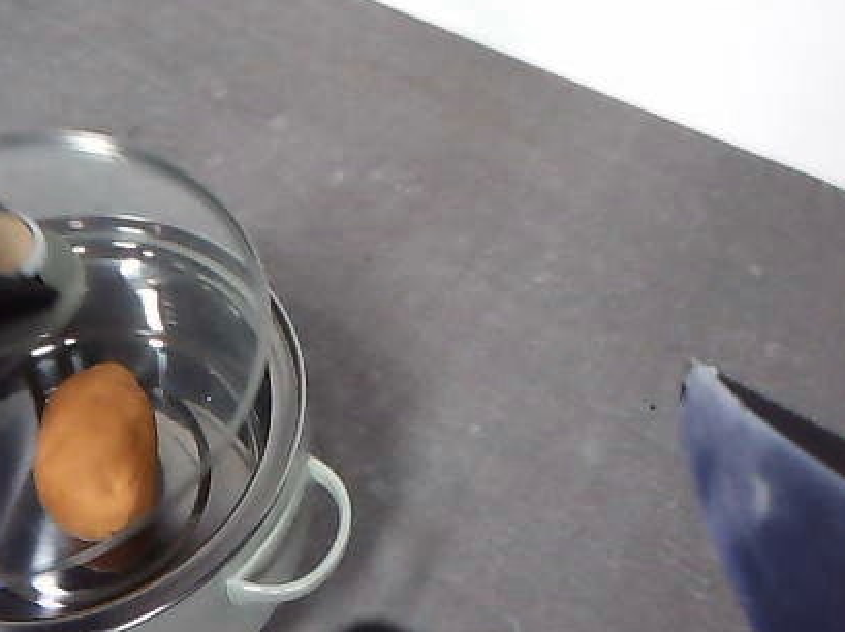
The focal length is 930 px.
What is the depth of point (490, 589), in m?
0.538
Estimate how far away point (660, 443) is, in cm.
60.9
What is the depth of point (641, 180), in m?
0.772
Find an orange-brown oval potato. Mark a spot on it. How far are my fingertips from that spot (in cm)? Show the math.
Where the fingertips would meet: at (358, 385), depth ~ 13.4 cm
Orange-brown oval potato: at (98, 451), depth ~ 47.2 cm
Forward = object depth - fingertip depth = 47.2 - 13.4 = 33.8 cm
Right of the fingertips ~ -13.2 cm
Down from the fingertips ~ 9.9 cm
Straight-line distance = sqrt(forward**2 + right**2 + down**2) = sqrt(33.8**2 + (-13.2)**2 + 9.9**2) = 37.6 cm
